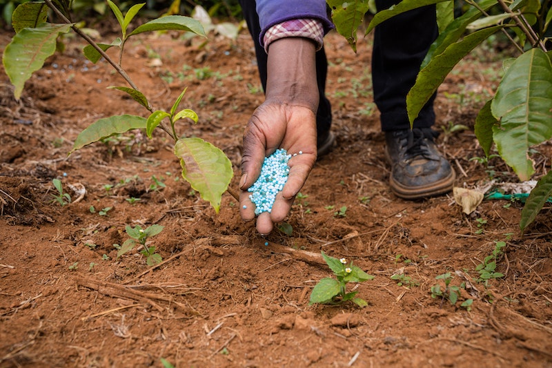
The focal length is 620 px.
### Looking from the camera, how much further away is the plaid shirt cuff at 295,32 than the green leaf at 441,70? Round it.
14 cm.

### Say the depth of the black shoe at 417,164. Round it.
96 cm.

### Camera-to-spot at pixel 268,307 range? Round it.
71 cm.

